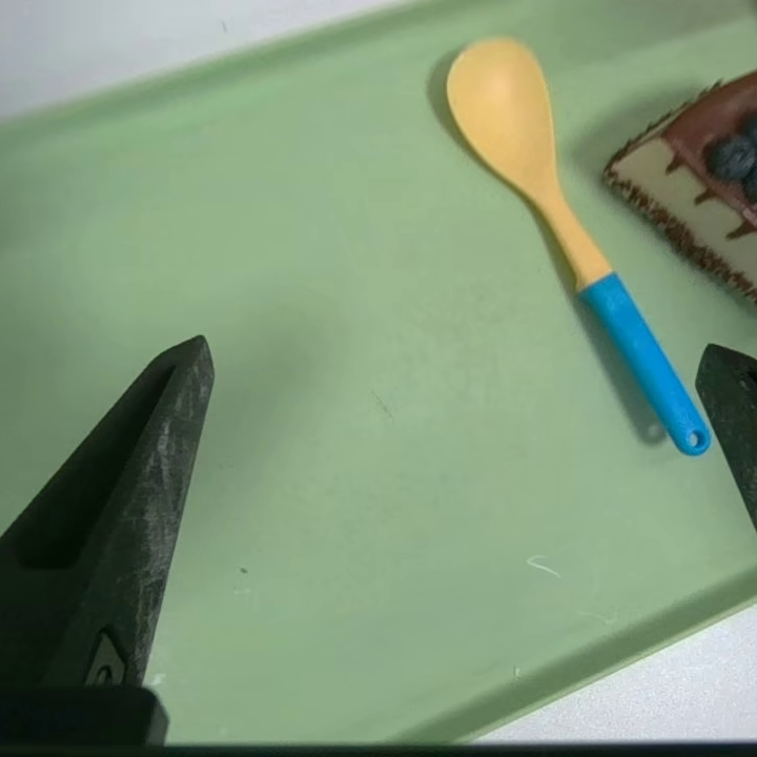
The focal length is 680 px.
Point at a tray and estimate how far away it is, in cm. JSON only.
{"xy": [45, 316], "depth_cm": 24.6}
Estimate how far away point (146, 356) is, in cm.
25.0
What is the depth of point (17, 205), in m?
0.247
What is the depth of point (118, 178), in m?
0.253
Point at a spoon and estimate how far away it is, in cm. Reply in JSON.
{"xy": [571, 231], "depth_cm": 26.6}
